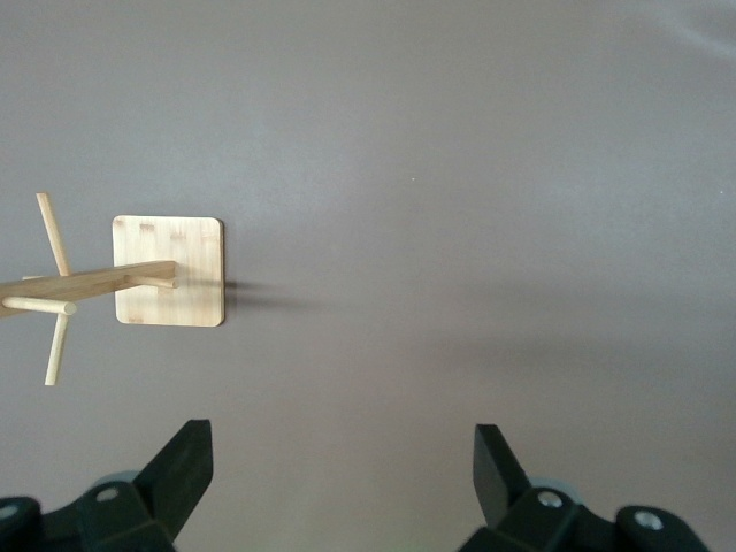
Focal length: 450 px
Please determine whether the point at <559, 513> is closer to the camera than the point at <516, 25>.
Yes.
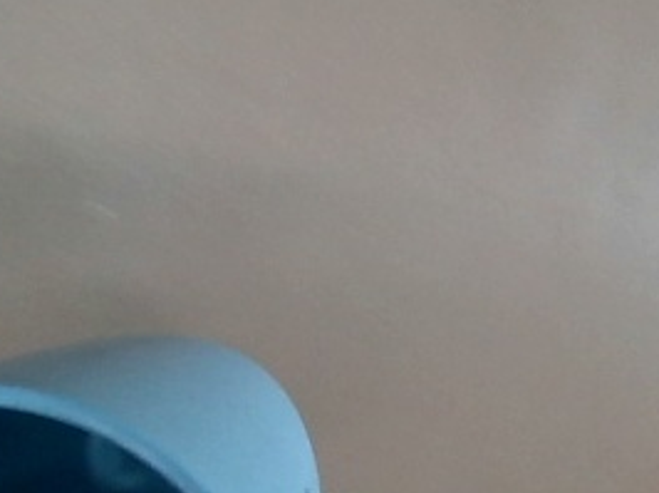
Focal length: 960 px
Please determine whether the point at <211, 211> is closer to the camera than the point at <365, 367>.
Yes.
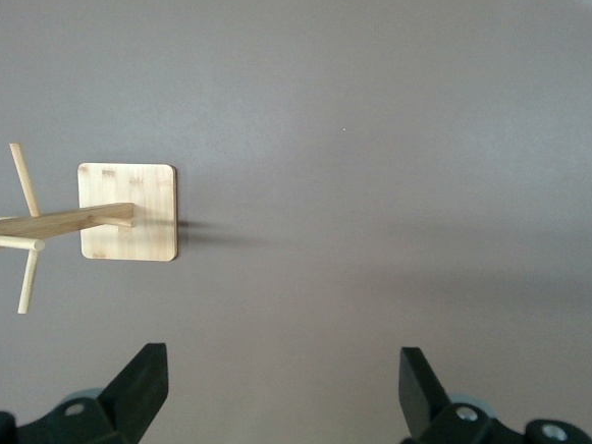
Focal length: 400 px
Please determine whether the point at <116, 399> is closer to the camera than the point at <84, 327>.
Yes.
